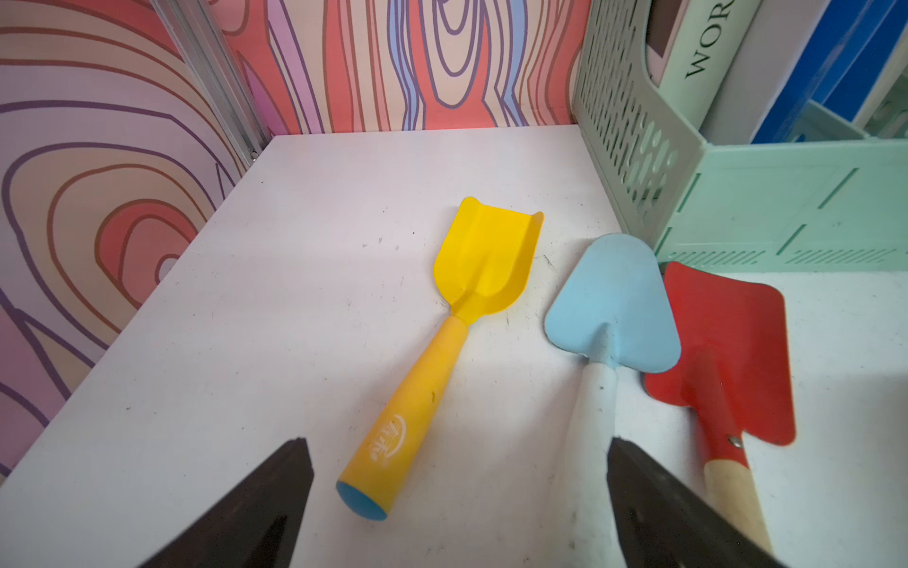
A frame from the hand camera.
- From which side of the photo should a sideways-moving cover start so that the yellow shovel at column 484, row 261 stays visible longer than the red shovel at column 729, row 377, left or right?
- right
- In standard pixel coordinates, does the red shovel at column 729, row 377 have a larger x-coordinate than the yellow shovel at column 484, row 261?
- yes
- If you had to point to where the mint-green file holder at column 761, row 208 isn't, would you point left or right of centre?
- left
